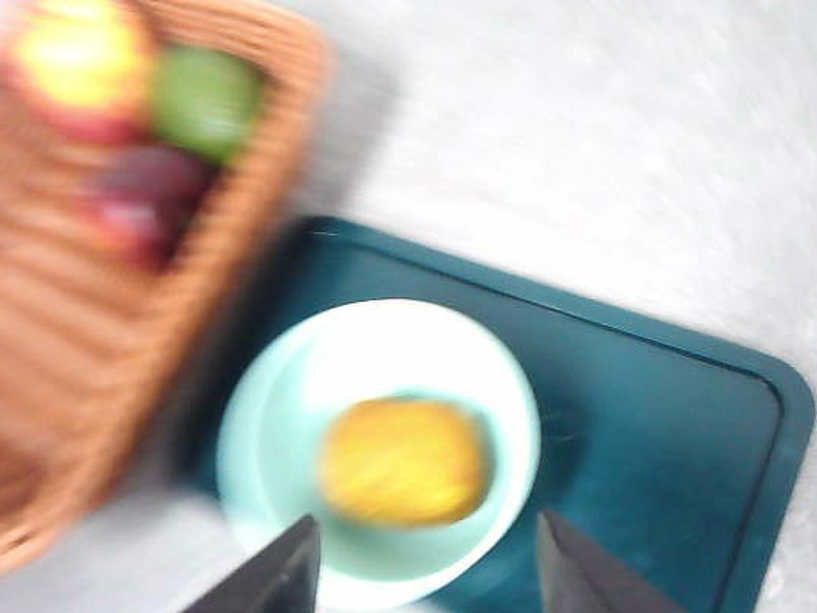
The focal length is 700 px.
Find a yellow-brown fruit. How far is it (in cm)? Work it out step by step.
Position in the image: (208, 106)
Opposite edges: (155, 82), (256, 121)
Span in pixels = sqrt((256 - 155)**2 + (121 - 82)**2) = 108 px
Physical span ~ 5.4 cm
Distance from the camera = focal length * physical span / span in pixels = 700 * 5.4 / 108 = 35.0 cm
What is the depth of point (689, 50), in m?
0.369
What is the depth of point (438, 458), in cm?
27.9
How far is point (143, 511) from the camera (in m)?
0.347
